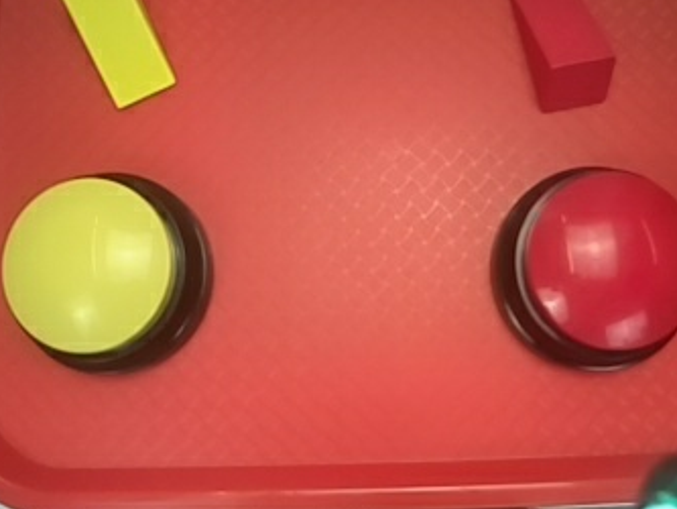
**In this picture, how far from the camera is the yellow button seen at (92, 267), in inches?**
10.8 in.

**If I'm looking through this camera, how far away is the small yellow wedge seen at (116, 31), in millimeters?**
311 mm.

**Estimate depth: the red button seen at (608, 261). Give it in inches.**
10.3 in.

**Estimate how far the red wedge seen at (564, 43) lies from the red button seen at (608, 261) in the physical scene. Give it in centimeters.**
9.9 cm.

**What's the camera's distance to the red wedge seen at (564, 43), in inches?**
11.5 in.

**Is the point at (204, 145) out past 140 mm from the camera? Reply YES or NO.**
YES.

